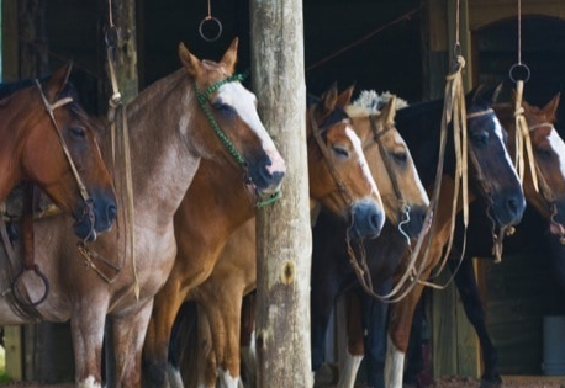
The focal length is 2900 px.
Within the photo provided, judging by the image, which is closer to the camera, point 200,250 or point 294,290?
point 294,290

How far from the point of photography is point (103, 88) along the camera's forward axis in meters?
21.7

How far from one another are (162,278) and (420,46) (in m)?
12.6

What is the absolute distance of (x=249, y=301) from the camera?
1957 cm

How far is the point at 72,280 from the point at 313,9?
14.0 metres

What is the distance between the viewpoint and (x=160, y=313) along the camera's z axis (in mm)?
16274

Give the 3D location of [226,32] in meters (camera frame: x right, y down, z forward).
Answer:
(-0.55, -1.59, 28.63)

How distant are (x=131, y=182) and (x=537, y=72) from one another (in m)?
15.1

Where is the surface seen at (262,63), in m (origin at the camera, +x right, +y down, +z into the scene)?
(-0.10, -0.61, 13.63)

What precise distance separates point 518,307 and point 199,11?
4319 mm

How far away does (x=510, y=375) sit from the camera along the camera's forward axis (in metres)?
27.1

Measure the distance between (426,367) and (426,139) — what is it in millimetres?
4498

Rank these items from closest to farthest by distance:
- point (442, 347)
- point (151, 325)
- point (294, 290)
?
point (294, 290) < point (151, 325) < point (442, 347)

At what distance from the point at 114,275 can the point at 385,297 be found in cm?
405

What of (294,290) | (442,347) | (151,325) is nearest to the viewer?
(294,290)

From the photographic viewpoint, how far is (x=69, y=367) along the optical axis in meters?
26.5

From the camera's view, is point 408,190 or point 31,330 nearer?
point 408,190

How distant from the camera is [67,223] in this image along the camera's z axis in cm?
1510

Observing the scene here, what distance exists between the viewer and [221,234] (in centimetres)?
1647

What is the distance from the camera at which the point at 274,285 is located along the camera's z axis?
1348 centimetres

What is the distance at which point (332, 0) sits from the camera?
93.2ft

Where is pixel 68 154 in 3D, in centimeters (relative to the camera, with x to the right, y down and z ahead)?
(-104, -19, 1413)

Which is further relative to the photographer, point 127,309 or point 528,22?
point 528,22
